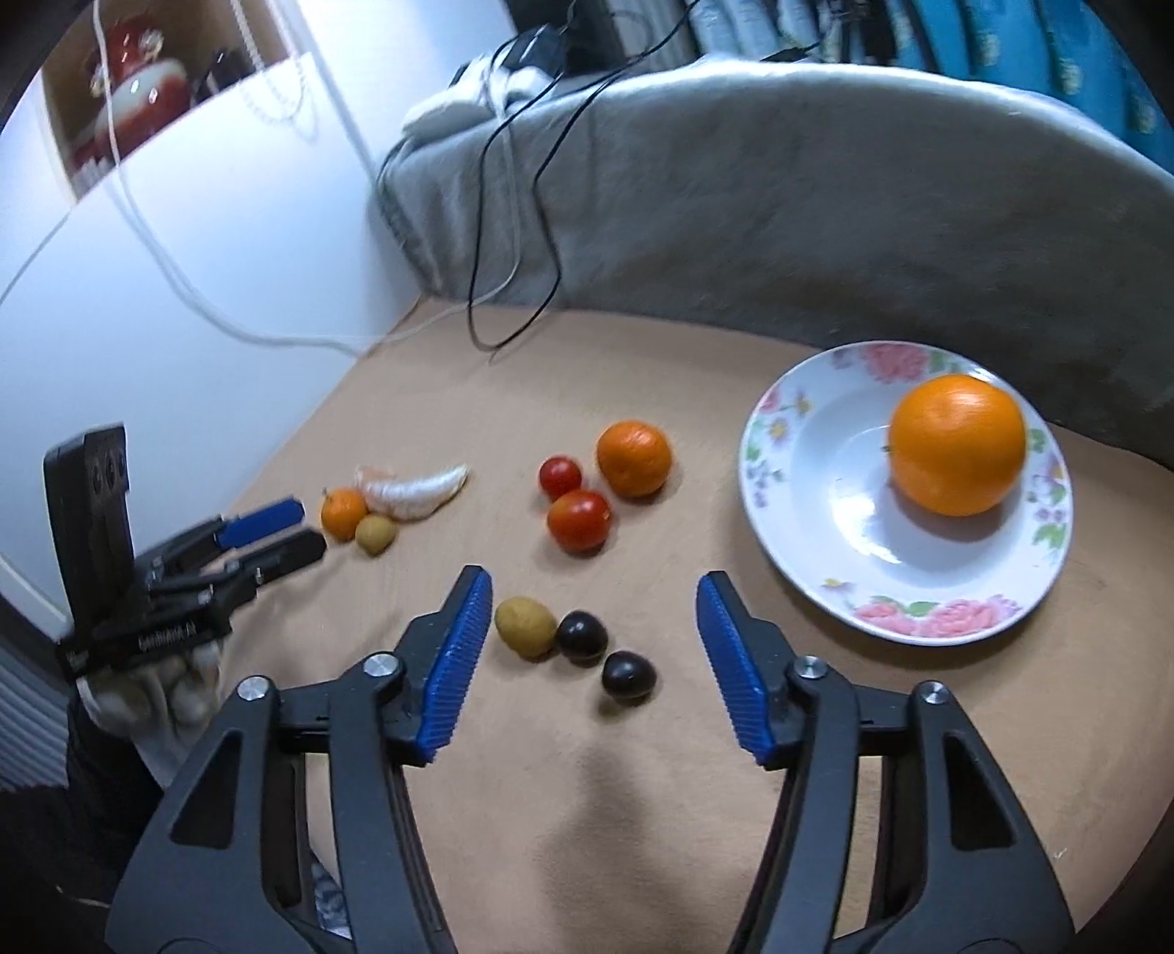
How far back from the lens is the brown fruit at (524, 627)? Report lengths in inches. 7.5 inches
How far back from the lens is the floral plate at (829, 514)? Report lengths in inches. 7.8 inches
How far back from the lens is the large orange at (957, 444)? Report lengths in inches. 5.6 inches
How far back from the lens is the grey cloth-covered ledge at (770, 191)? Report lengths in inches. 8.5 inches
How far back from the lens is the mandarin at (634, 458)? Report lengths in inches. 9.0 inches
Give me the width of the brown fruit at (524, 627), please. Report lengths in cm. 3.3 centimeters
